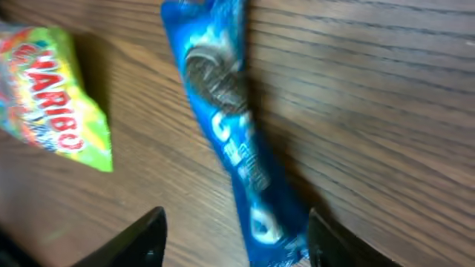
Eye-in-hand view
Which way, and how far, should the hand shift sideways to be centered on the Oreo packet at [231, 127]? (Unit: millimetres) left: 3
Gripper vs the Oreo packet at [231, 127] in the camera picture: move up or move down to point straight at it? up
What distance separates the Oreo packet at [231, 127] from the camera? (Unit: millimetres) 146
